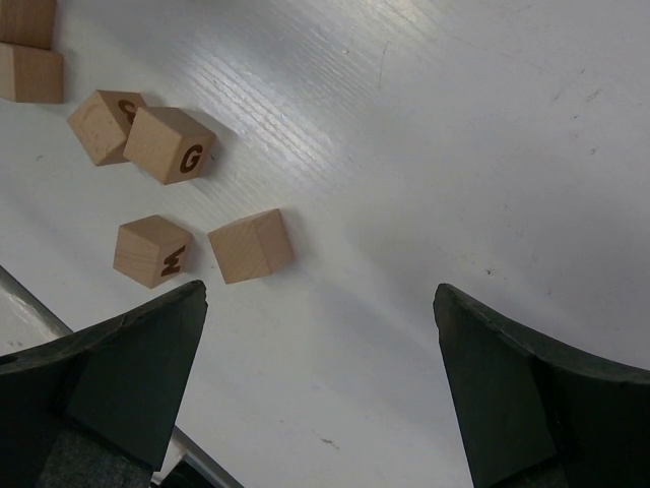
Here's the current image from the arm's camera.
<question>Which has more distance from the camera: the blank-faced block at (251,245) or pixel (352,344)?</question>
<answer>pixel (352,344)</answer>
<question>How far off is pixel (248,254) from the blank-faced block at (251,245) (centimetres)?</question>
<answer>Around 0.6cm.</answer>
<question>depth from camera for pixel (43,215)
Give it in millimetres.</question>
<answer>Estimated at 283mm.</answer>
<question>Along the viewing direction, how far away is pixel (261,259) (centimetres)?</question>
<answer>Pixel (261,259) sits about 20.3cm away.</answer>
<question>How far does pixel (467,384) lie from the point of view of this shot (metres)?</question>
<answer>It's roughly 0.111m from the lens.</answer>
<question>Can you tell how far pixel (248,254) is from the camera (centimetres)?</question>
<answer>20.5cm or so.</answer>
